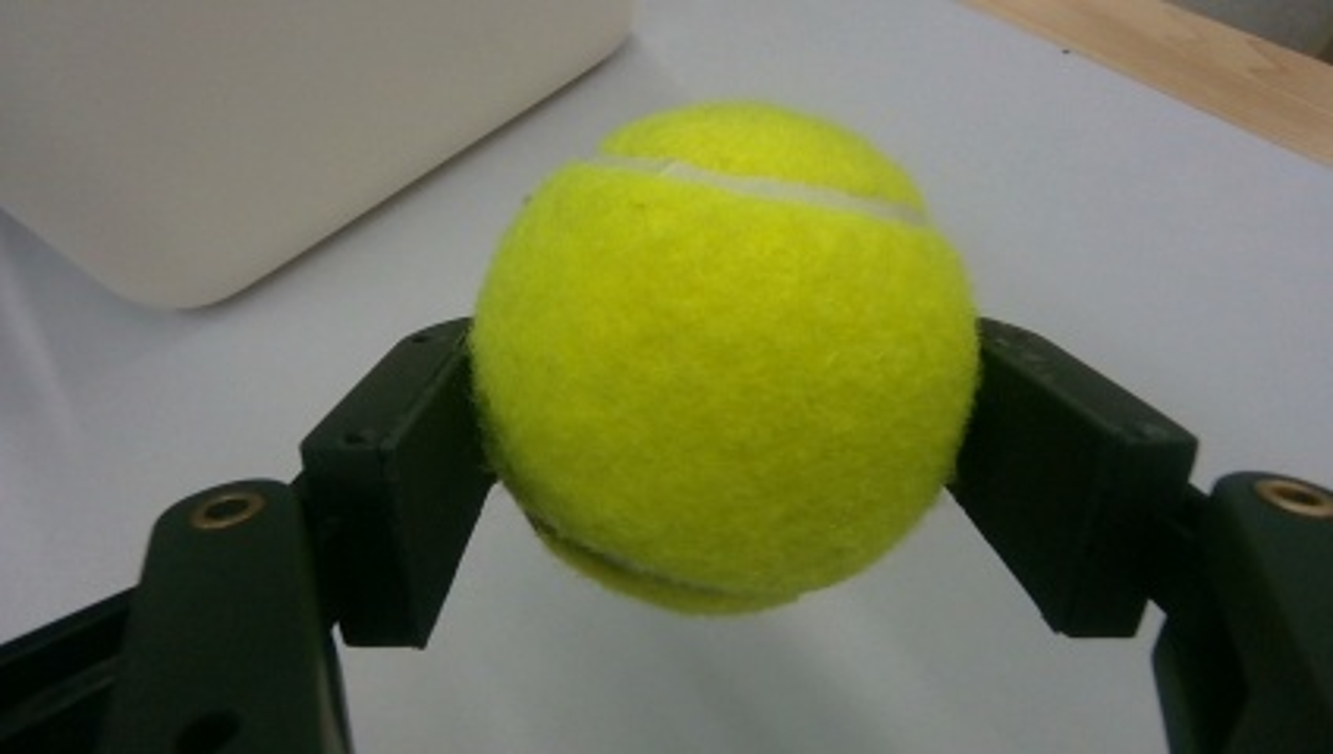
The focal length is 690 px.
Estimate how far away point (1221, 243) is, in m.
0.24
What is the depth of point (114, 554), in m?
0.21
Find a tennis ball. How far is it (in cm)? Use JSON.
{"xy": [724, 325], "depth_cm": 7.1}
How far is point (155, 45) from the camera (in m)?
0.18
